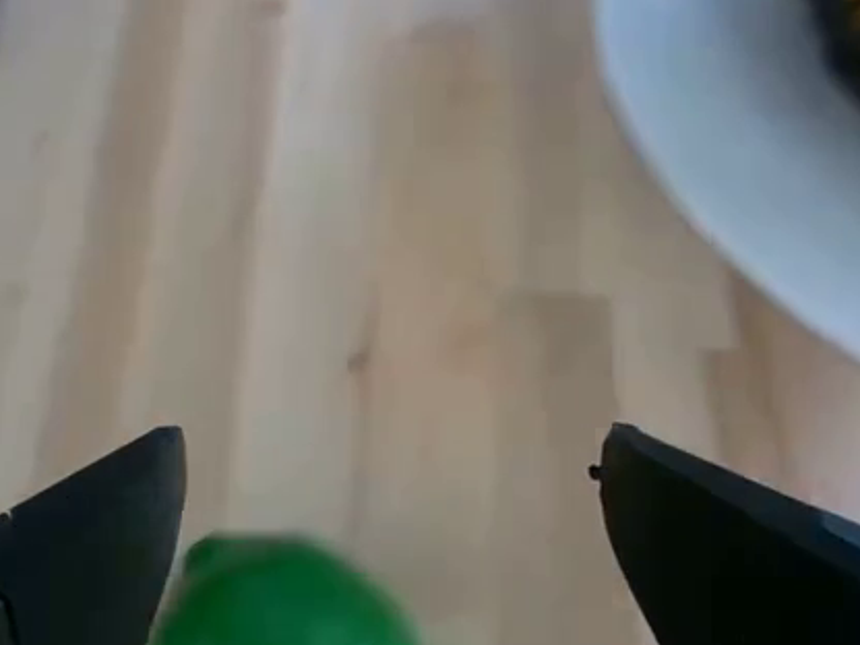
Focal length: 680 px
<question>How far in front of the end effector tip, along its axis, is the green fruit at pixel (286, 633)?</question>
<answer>Roughly 2.9 cm ahead of the tips.</answer>
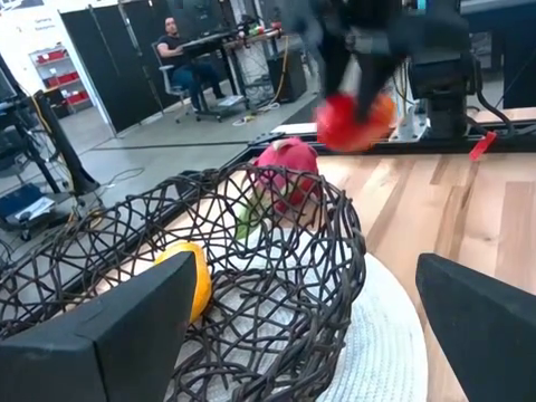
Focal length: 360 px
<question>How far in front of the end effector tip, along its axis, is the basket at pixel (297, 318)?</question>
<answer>Roughly 18.5 cm ahead of the tips.</answer>
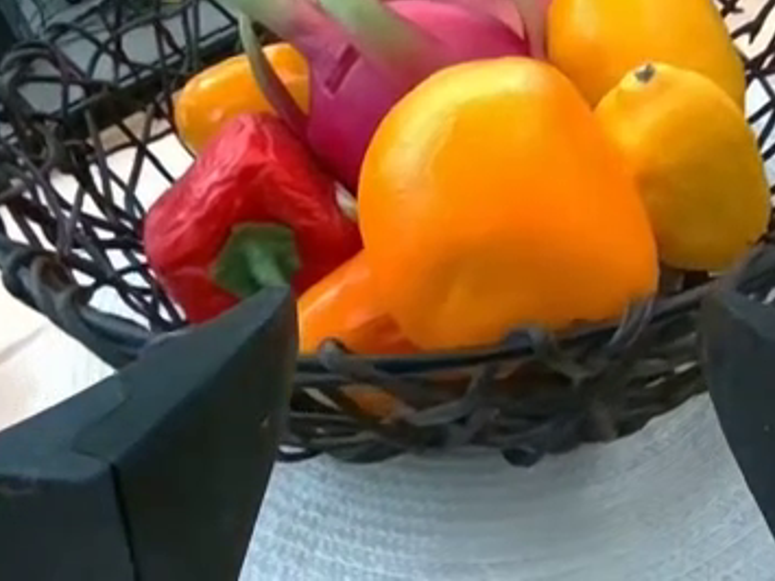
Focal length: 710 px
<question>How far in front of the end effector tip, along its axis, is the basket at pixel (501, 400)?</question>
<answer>Roughly 3.0 cm ahead of the tips.</answer>
